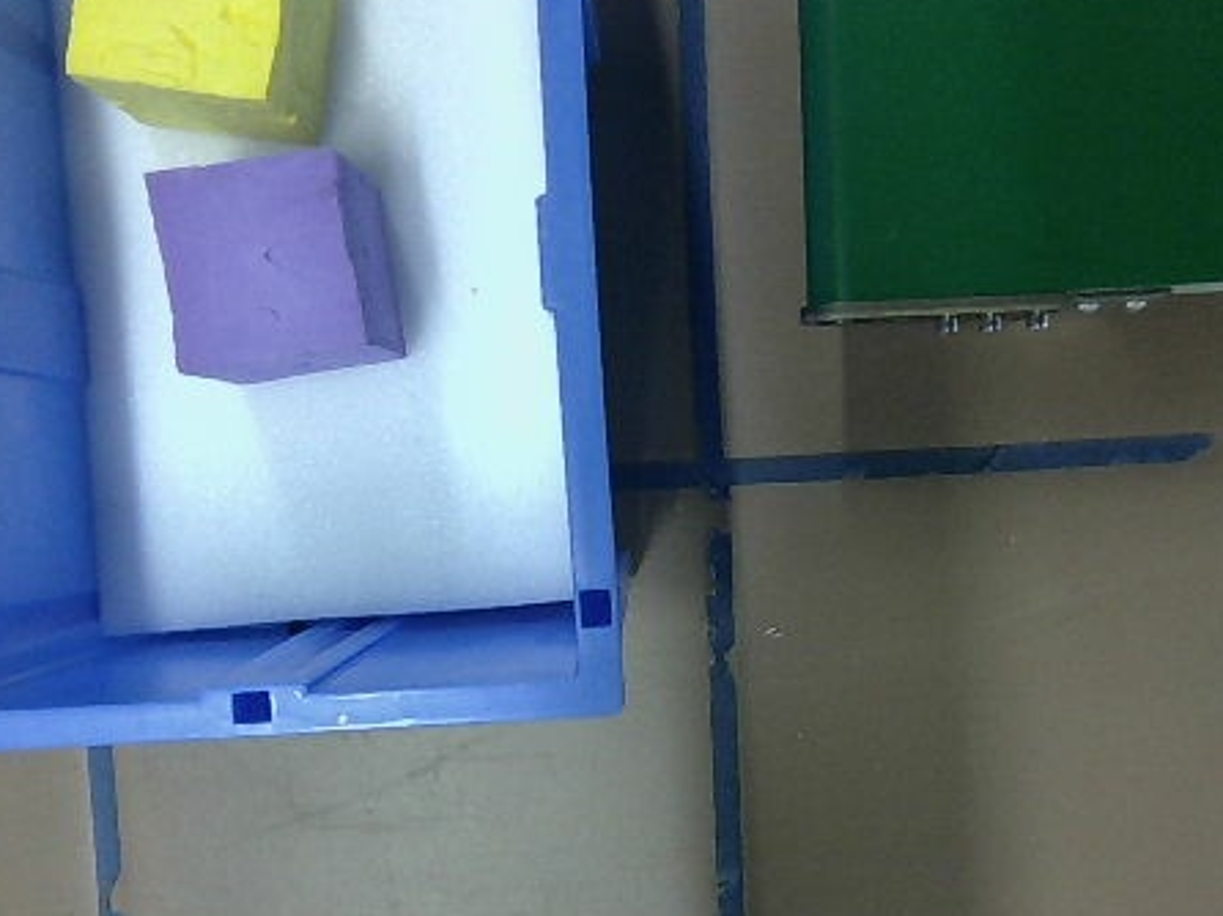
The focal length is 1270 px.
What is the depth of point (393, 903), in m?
0.49
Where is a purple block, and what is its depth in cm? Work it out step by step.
Pixel: (270, 267)
Edges: (168, 284), (385, 247)
Span in pixels = √((385 - 168)² + (284 - 247)²) = 220 px
Physical span ≈ 7.0 cm
Depth = focal length · physical span / span in pixels = 1270 · 7.0 / 220 = 40.4 cm
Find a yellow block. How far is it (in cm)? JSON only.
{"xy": [198, 17], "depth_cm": 37.4}
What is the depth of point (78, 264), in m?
0.44
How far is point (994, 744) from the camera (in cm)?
48.0
